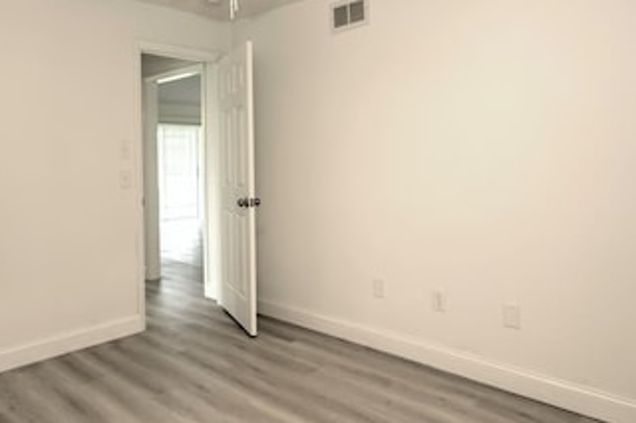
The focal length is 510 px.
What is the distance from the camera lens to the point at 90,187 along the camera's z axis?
348 centimetres

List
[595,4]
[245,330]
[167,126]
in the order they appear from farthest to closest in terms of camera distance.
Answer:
[167,126] → [245,330] → [595,4]

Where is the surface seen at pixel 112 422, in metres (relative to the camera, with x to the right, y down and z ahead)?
(-1.05, 1.04, 2.62)

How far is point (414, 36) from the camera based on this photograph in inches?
128

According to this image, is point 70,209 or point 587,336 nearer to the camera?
point 587,336

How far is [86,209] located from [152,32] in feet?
4.67

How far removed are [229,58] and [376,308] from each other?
2193 millimetres

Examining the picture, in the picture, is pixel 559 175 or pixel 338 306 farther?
pixel 338 306

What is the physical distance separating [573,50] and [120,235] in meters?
3.08

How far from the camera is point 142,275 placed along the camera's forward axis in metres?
3.87

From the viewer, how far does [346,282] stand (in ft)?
12.5

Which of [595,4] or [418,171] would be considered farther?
[418,171]

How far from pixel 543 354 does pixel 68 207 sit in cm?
301

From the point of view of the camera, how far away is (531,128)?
9.47 ft

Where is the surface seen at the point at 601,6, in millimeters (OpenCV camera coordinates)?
(1376, -1028, 2607)

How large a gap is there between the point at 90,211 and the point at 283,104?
1676 mm

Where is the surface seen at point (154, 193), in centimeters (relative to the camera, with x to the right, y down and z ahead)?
(-176, -21, 531)

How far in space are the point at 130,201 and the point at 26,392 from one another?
1.40 meters

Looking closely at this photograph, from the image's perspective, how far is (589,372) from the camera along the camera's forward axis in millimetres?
2874

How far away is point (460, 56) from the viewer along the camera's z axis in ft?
10.1

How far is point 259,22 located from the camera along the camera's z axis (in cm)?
412

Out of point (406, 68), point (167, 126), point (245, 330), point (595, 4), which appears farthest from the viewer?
point (167, 126)

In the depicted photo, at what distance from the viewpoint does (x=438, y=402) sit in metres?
2.97
